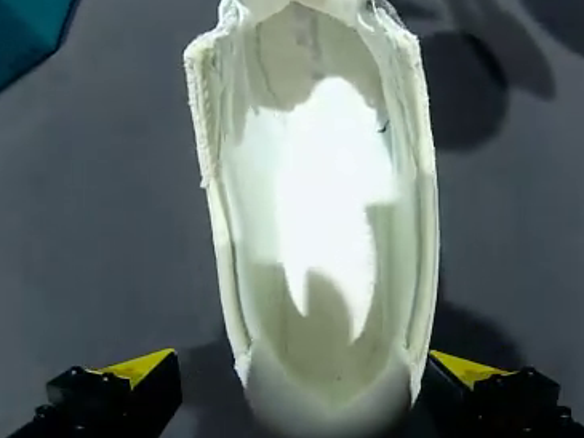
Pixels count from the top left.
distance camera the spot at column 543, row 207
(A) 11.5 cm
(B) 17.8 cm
B
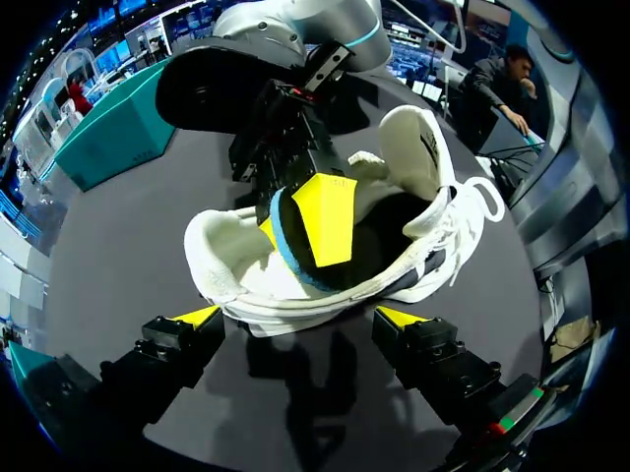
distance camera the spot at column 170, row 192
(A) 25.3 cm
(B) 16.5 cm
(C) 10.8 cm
A
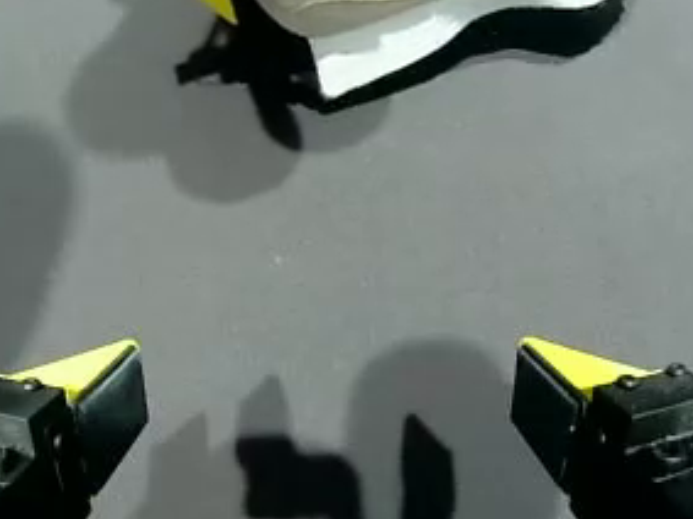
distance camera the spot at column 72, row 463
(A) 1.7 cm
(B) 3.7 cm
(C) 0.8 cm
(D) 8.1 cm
D
